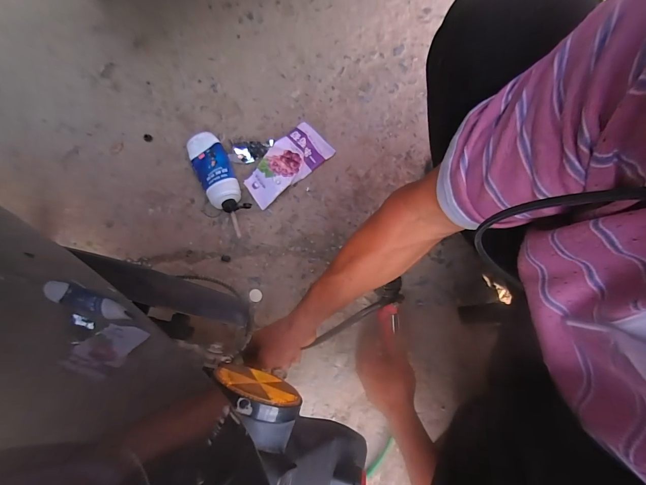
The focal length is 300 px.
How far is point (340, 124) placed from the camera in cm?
67.7

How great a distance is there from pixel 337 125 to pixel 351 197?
175 mm

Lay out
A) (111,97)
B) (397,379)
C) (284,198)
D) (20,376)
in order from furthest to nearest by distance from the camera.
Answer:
(111,97) → (284,198) → (397,379) → (20,376)

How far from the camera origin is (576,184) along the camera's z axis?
0.197 meters

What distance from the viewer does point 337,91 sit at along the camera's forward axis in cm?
69.9

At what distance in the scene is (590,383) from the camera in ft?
0.773

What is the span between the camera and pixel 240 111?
68.4cm

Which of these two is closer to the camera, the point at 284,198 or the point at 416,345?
the point at 416,345

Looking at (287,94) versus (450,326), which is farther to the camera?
(287,94)

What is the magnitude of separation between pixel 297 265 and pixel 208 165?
0.896ft

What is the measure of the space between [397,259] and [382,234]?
37 mm

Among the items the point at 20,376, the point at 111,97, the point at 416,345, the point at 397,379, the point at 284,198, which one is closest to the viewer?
the point at 20,376

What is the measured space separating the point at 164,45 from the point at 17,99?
359mm

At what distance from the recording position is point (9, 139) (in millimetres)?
690

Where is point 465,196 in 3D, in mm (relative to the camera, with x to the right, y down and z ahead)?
(123, -39, 258)

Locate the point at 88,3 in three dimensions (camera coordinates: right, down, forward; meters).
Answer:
(-0.597, -0.609, 0.765)

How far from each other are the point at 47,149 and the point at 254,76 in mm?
500

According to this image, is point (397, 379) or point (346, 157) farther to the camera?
point (346, 157)

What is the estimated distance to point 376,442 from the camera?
0.547 m

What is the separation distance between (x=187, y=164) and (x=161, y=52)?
0.300 metres

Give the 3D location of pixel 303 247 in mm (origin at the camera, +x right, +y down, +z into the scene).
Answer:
(-40, 11, 621)

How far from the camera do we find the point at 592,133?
17.4 centimetres

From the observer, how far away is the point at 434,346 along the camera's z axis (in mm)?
567
